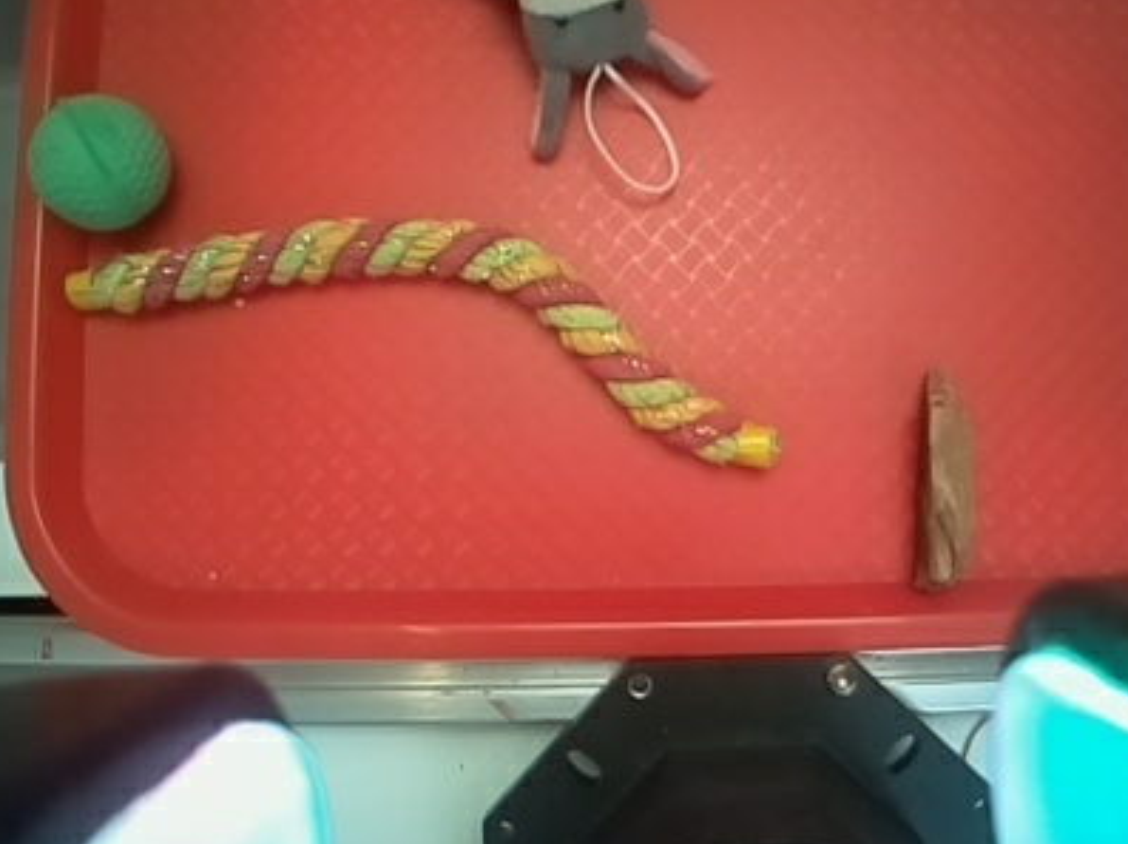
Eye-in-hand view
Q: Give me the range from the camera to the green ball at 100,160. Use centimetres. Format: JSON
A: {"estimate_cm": 26.4}
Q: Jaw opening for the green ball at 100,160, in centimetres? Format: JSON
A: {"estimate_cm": 3.9}
